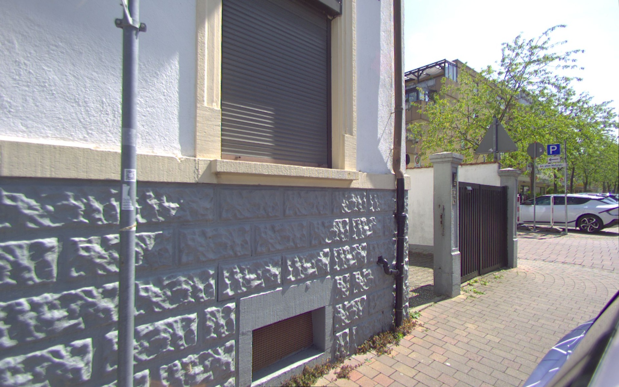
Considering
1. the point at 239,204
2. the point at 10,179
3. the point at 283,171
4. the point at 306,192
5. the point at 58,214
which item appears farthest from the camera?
the point at 306,192

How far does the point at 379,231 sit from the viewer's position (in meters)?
8.59

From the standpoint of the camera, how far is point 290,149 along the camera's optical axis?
261cm

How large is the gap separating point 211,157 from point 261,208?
1.53ft

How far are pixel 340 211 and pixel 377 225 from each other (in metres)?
6.19

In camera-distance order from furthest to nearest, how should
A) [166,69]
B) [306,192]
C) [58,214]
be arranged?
1. [306,192]
2. [166,69]
3. [58,214]

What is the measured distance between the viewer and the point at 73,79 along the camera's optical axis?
1.55 metres

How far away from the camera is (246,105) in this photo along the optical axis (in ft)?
7.64

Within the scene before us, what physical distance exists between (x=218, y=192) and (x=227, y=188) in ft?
0.22

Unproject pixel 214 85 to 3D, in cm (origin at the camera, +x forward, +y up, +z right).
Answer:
(205, 64, -58)

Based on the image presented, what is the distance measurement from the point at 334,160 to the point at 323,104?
50 cm

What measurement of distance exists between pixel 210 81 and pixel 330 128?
1210 mm

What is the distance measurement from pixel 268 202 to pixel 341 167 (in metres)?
0.93

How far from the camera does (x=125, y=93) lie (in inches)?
67.6

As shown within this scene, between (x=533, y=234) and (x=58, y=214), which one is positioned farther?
(x=533, y=234)

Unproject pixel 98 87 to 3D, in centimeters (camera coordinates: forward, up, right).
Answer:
(151, 46, -98)

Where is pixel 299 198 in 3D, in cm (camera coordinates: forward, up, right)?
(246, -6, -4)

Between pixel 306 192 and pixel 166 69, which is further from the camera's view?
pixel 306 192

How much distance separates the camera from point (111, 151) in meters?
1.63

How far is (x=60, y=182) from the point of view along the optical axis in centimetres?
147

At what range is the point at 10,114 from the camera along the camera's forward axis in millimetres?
1377

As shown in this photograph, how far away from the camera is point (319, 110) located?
2814mm

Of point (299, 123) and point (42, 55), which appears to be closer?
point (42, 55)
